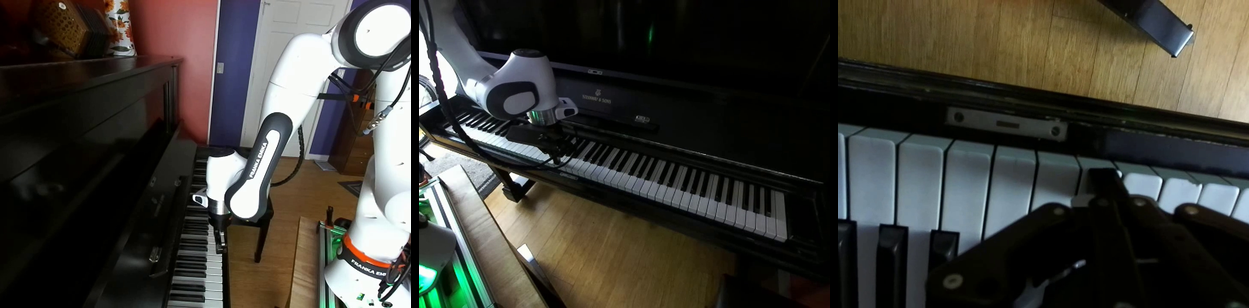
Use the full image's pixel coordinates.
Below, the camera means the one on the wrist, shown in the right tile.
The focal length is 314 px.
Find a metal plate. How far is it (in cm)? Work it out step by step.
Position in the image: (1007, 124)
Edges: (947, 115), (1066, 132)
Size in the image = sqrt((1066 - 947)^2 + (132 - 115)^2) = 120 px
Physical size: about 6.8 cm
Distance = focal length * physical size / size in the image = 314 * 6.8 / 120 = 17.8 cm
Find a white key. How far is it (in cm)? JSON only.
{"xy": [1096, 163], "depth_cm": 17.9}
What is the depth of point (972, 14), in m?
0.821
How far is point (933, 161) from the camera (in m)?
0.161
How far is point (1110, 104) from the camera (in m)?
0.230
